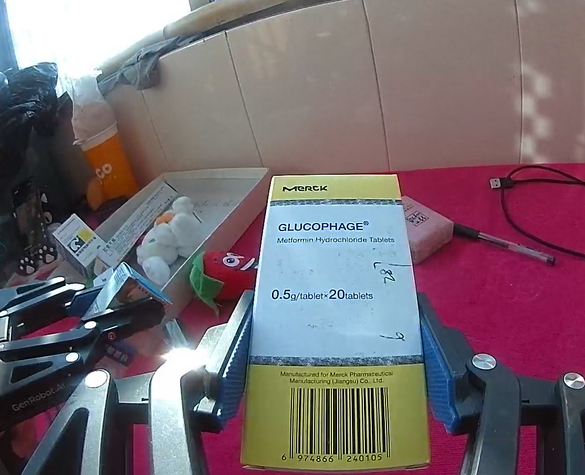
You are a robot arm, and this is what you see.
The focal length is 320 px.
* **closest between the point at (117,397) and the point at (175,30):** The point at (117,397)
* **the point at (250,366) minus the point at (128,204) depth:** -42.3 cm
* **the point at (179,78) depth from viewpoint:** 45.7 cm
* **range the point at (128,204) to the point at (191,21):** 32.4 cm
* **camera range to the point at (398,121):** 39.9 cm
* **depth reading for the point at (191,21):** 42.1 cm
